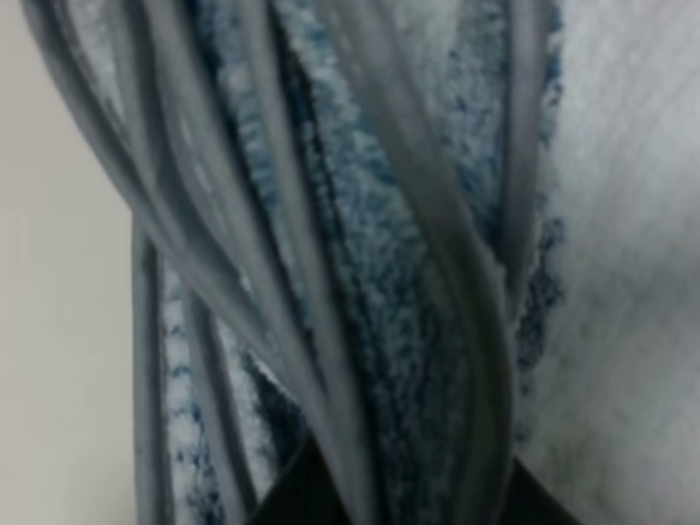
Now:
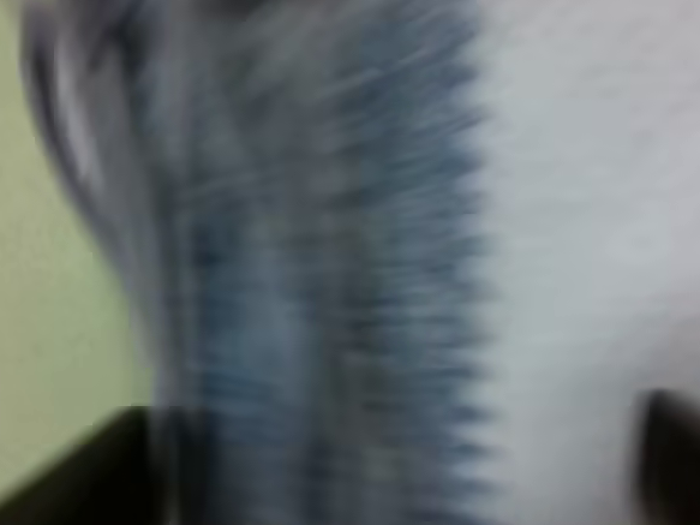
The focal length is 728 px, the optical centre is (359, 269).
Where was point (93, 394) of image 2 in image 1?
out of view
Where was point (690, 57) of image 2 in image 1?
out of view
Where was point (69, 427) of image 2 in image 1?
out of view
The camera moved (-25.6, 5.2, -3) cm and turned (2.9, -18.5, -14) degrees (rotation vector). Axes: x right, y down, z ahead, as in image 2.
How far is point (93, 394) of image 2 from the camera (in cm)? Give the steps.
Match in image 1: out of view, so can't triangulate
Depth ≈ 22.4 cm
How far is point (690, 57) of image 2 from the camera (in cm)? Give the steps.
Match in image 1: out of view, so can't triangulate
Depth ≈ 22.6 cm
